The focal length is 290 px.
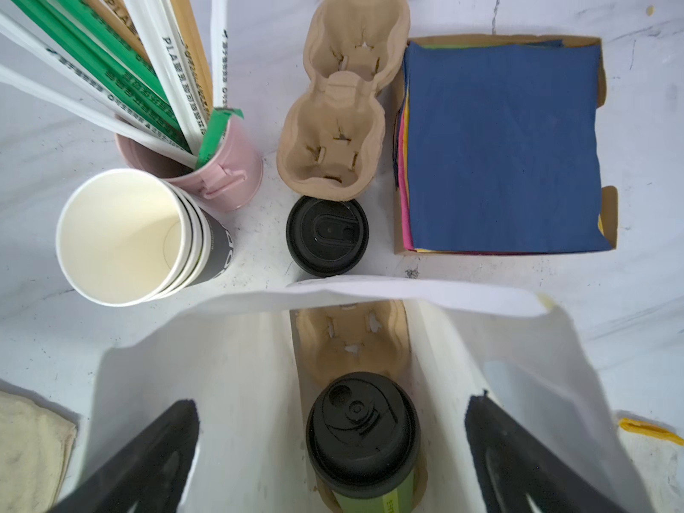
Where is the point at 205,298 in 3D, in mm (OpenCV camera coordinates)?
(-161, 46, 331)

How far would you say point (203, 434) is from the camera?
111 mm

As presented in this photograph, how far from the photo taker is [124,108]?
0.711ft

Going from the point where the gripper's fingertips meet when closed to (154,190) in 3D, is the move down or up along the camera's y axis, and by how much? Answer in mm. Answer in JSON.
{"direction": "up", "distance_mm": 95}

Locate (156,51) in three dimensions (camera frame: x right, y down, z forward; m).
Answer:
(-0.133, -0.137, 0.196)

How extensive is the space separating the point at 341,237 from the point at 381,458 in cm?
17.9

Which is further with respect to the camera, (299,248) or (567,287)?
(567,287)

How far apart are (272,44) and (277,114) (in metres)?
0.084

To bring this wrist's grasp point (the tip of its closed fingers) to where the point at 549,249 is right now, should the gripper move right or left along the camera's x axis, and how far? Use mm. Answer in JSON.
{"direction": "right", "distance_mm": 209}

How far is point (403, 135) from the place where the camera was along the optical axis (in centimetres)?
29.4

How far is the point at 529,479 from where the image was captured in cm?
7.1

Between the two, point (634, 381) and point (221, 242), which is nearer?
point (221, 242)

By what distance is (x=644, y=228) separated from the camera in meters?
0.355

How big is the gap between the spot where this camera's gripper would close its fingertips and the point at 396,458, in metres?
0.141

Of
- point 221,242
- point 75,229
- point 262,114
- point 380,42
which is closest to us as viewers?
point 75,229

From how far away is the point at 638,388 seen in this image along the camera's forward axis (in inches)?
13.52

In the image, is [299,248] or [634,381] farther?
[634,381]

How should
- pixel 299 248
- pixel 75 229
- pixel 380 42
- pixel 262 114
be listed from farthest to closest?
pixel 262 114 > pixel 380 42 > pixel 299 248 > pixel 75 229

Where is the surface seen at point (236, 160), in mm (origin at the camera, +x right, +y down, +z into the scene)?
(-95, -80, 250)

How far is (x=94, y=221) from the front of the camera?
20.2cm

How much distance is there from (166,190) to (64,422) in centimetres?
30.2

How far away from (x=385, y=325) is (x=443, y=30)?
0.342m

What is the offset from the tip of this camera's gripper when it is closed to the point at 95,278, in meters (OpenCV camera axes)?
(-0.172, -0.034, 0.100)

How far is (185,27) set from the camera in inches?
7.22

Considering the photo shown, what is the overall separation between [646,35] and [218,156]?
53.0 centimetres

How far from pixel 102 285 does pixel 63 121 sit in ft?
0.913

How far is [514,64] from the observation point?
0.302 meters
